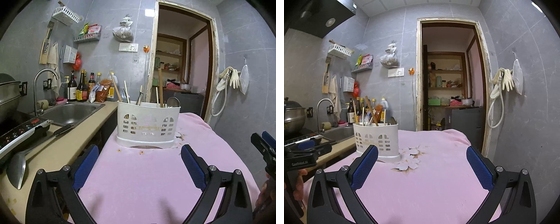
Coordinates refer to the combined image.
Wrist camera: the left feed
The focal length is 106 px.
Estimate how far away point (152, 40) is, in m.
0.779
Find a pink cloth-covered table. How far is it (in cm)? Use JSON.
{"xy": [155, 175], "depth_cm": 20.1}
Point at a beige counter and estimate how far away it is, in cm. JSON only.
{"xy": [57, 146], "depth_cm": 22.8}
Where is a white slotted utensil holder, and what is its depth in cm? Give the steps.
Location: (147, 126)
Endpoints: (117, 121), (176, 123)
Apparent span = √((176 − 117)² + (123 − 121)²) = 59 px
Real span ≈ 17.3 cm
Depth = focal length × real span ÷ apparent span = 106 × 17.3 ÷ 59 = 31.1 cm
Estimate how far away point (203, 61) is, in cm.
126.0
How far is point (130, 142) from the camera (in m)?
0.297
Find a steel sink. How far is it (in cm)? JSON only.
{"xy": [72, 111], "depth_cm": 69.1}
